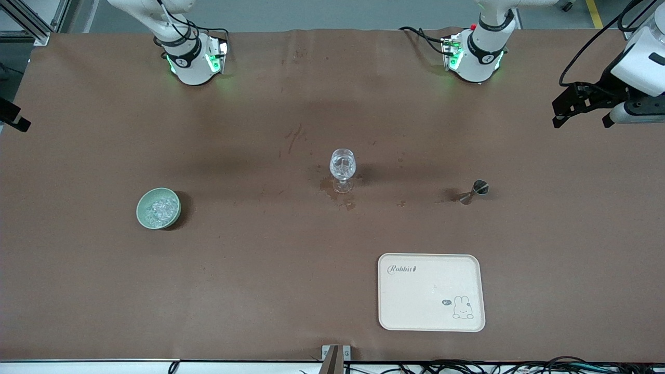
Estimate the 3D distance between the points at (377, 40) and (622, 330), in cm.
122.9
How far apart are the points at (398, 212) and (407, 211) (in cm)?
2.9
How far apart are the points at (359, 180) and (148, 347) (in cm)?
80.1
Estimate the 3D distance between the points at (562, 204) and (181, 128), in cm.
132.2
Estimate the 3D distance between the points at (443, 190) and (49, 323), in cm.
126.2
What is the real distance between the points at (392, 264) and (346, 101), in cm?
59.7
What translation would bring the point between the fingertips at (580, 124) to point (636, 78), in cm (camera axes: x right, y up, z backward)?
-7.3, 2.3, 20.2
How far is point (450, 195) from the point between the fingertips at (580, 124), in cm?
50.6
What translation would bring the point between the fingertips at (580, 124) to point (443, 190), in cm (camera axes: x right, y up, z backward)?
-10.2, -12.9, -48.0
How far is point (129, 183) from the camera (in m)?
1.160
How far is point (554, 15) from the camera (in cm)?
245.6
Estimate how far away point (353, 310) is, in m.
1.002
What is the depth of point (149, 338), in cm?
98.6
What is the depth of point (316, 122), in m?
1.231
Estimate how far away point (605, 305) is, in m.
0.992
